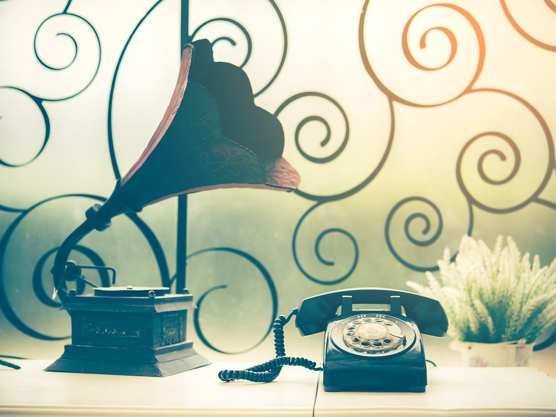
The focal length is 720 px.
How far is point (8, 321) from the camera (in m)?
1.298
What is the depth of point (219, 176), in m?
1.132
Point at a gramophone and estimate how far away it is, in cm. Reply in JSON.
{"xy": [168, 170], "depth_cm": 112.0}
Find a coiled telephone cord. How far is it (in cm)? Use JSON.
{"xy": [272, 364], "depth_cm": 99.8}
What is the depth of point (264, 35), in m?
1.317
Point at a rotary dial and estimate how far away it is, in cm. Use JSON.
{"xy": [373, 335], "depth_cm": 95.9}
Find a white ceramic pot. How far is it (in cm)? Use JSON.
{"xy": [494, 353], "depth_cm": 112.1}
